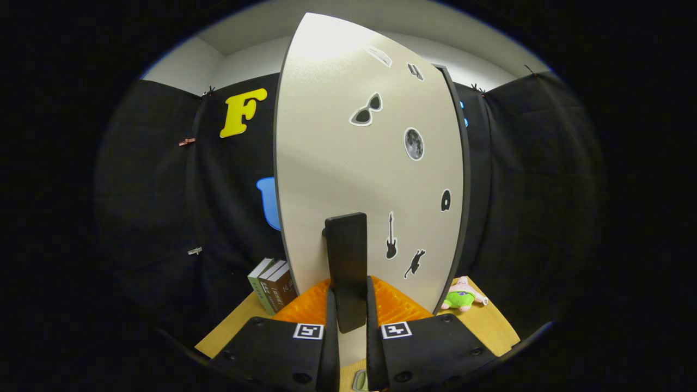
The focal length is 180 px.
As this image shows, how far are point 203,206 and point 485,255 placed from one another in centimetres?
160.5

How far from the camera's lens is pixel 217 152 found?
663 mm

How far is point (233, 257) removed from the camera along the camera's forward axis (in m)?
0.764

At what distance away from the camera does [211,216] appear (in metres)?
0.711

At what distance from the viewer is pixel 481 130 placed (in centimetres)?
70.8

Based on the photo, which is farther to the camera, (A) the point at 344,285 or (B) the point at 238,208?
(B) the point at 238,208

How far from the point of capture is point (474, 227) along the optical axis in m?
0.821

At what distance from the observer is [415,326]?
0.064m

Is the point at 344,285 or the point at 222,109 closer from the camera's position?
the point at 344,285

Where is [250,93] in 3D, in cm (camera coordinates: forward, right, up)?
(61.7, -51.3, 63.3)

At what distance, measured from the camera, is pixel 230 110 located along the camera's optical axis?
0.621m

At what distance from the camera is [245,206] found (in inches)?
29.09

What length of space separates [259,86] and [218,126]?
0.311 metres

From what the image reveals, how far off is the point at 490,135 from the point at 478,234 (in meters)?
0.655

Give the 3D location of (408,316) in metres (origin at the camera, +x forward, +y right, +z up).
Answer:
(0.082, 0.033, -0.077)

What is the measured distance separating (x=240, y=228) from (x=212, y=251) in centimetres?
29.5
